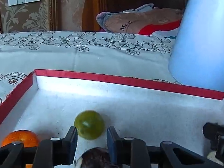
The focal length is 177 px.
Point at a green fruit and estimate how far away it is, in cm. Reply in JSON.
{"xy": [89, 124], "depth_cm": 18.1}
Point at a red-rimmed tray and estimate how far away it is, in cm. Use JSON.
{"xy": [131, 82], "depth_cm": 24.2}
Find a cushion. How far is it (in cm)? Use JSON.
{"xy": [138, 22], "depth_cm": 94.2}
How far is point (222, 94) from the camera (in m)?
0.22
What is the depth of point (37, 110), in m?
0.23
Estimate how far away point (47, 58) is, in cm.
35.3
